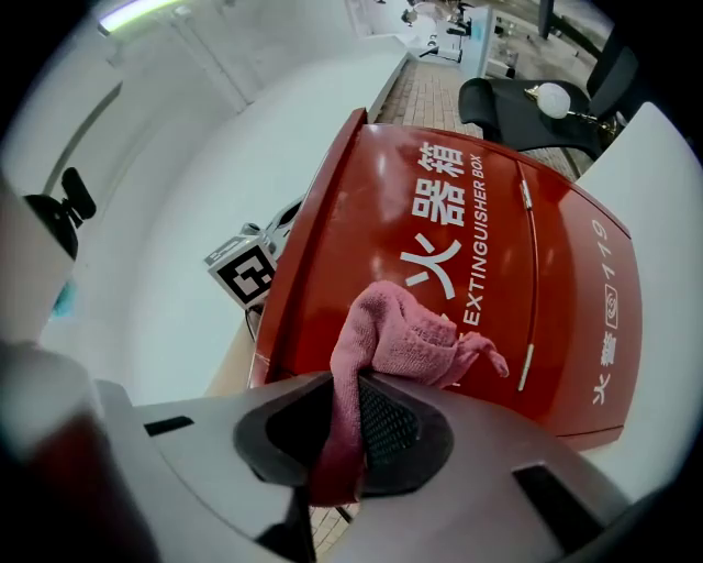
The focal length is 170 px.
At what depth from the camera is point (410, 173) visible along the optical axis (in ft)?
0.425

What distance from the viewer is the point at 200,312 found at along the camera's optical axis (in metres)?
0.514

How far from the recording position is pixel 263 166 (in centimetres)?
59.6

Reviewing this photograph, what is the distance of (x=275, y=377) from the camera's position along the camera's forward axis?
124 mm

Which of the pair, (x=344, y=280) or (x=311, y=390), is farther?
(x=344, y=280)

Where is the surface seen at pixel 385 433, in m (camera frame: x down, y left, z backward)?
(0.074, -0.019, -0.069)

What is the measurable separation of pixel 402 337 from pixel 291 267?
99 mm

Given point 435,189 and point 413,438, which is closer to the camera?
point 413,438

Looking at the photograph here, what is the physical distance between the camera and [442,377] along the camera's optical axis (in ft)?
0.319

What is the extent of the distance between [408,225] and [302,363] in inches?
5.43

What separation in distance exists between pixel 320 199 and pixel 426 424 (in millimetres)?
168

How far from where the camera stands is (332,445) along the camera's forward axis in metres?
0.089

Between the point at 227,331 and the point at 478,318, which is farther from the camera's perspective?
the point at 227,331

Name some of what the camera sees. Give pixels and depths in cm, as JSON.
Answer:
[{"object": "cloth", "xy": [409, 337], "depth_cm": 9.8}]

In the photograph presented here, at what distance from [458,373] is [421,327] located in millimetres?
48

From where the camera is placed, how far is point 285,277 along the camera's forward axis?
0.131 meters

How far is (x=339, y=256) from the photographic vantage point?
131mm

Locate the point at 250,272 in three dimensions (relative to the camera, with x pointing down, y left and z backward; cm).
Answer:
(-2.0, 10.4, -16.3)
